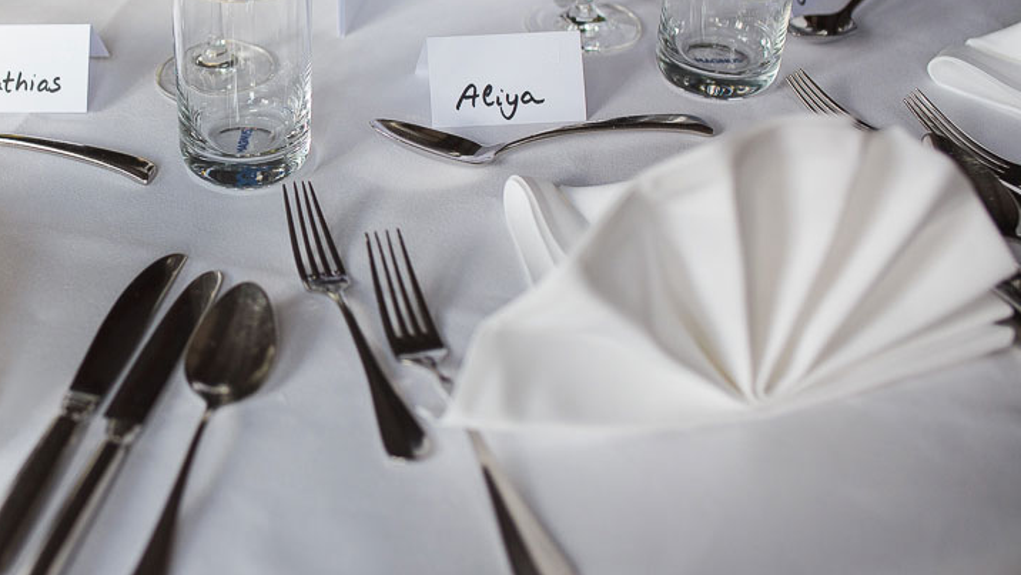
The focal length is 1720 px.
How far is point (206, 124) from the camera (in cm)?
88.8
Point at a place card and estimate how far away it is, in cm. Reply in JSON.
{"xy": [19, 67], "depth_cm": 95.2}
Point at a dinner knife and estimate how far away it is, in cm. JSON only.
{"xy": [70, 418], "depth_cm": 73.3}
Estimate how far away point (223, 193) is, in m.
0.88
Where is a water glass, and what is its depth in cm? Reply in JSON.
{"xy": [250, 62], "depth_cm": 86.5}
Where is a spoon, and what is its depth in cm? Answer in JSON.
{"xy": [489, 151], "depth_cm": 89.8}
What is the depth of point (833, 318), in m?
0.74
